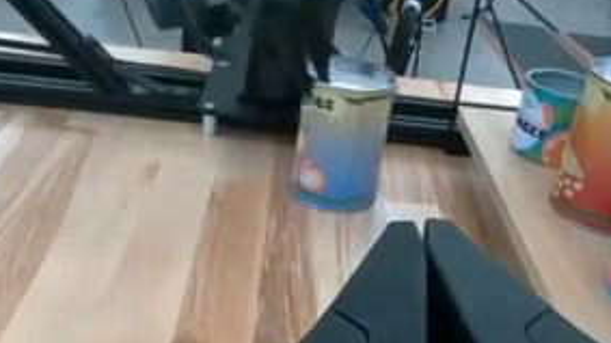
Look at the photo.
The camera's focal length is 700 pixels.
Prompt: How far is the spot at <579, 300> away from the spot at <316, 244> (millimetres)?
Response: 179 mm

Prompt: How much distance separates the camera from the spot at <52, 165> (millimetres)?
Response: 544 mm

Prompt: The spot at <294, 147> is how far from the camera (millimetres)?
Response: 615 mm

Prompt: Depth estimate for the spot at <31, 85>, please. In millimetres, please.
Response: 630 mm

